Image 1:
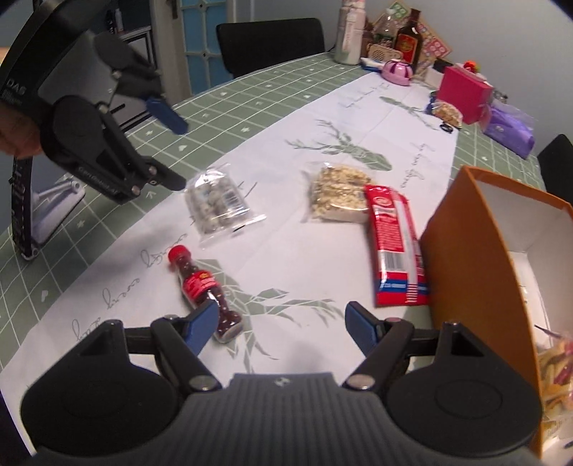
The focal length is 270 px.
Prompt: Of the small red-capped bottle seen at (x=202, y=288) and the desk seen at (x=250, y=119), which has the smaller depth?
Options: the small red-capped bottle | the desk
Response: the small red-capped bottle

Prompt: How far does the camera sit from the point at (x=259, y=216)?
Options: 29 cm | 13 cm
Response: 29 cm

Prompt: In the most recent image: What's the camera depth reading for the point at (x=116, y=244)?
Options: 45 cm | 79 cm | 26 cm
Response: 26 cm

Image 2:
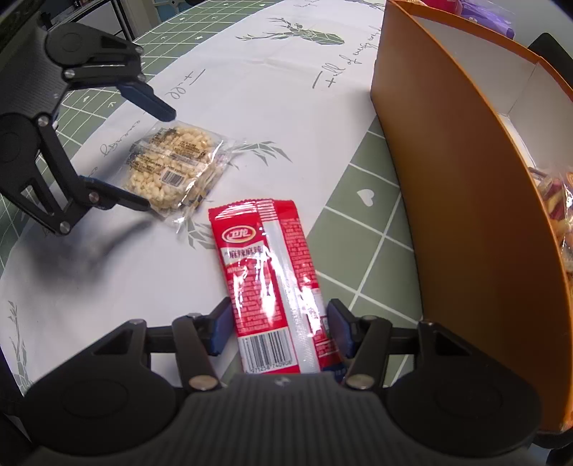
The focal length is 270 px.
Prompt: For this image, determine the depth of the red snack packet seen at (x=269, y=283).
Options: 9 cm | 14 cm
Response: 14 cm

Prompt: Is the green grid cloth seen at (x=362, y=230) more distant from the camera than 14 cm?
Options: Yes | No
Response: Yes

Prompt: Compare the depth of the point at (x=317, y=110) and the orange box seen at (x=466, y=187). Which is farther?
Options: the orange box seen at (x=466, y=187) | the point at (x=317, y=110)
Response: the point at (x=317, y=110)

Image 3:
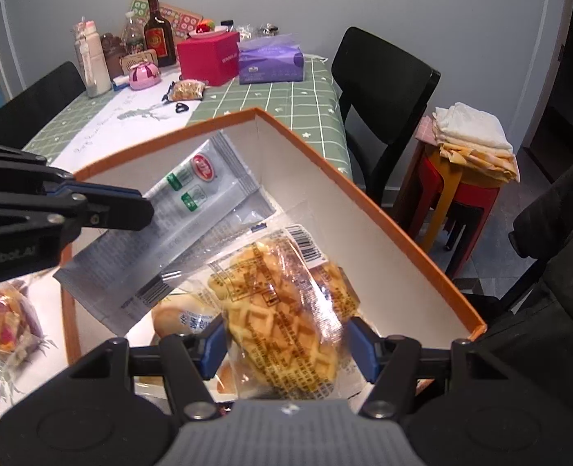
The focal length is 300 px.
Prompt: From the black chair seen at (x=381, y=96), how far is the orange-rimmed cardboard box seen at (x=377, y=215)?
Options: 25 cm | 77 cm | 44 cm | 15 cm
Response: 44 cm

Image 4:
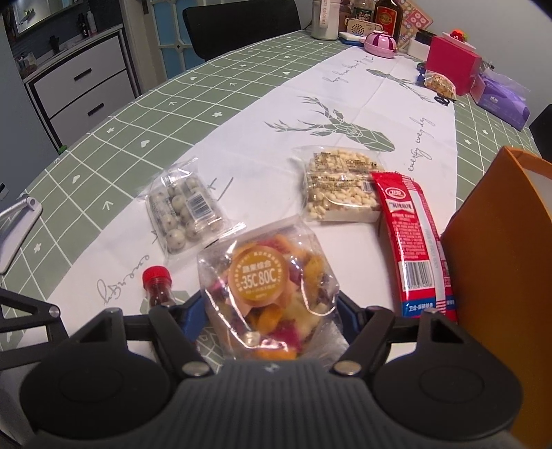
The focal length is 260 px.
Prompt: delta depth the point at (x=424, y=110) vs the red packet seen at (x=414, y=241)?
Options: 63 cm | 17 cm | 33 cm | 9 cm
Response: 17 cm

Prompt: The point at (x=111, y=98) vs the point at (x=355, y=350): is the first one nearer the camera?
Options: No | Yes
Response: No

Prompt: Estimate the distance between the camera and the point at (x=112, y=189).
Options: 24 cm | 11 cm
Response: 24 cm

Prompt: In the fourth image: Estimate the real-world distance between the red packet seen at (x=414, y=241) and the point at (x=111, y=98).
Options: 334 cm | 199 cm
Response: 199 cm

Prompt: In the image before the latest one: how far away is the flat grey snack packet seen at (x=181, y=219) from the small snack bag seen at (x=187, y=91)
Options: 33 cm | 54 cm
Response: 54 cm

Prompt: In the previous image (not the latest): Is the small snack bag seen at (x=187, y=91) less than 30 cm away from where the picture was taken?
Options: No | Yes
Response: No

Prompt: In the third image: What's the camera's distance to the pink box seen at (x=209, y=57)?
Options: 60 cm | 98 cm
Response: 60 cm

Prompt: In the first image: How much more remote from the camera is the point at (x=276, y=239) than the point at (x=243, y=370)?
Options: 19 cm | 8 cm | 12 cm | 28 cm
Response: 8 cm

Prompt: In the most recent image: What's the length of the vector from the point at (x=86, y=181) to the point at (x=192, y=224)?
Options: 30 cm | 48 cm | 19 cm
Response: 19 cm

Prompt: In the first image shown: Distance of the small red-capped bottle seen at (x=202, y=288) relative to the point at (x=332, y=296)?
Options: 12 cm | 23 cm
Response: 12 cm

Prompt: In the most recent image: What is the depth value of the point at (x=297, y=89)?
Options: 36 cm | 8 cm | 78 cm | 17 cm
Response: 36 cm

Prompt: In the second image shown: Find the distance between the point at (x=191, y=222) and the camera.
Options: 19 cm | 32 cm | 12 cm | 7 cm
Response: 19 cm

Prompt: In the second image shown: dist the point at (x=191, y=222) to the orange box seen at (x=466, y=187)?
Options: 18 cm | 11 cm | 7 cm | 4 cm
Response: 18 cm

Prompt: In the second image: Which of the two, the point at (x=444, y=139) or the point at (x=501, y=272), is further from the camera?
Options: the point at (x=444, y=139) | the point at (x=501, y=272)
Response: the point at (x=444, y=139)

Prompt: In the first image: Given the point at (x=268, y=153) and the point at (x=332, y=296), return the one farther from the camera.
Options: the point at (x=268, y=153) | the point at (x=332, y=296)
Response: the point at (x=268, y=153)

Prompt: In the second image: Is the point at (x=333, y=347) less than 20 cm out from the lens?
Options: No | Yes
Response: Yes

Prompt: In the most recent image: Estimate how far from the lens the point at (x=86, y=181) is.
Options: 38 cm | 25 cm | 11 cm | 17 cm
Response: 25 cm

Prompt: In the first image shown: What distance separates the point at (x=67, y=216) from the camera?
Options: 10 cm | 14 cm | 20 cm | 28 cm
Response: 28 cm

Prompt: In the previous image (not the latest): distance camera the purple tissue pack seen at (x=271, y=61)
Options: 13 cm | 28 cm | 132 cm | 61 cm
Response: 61 cm

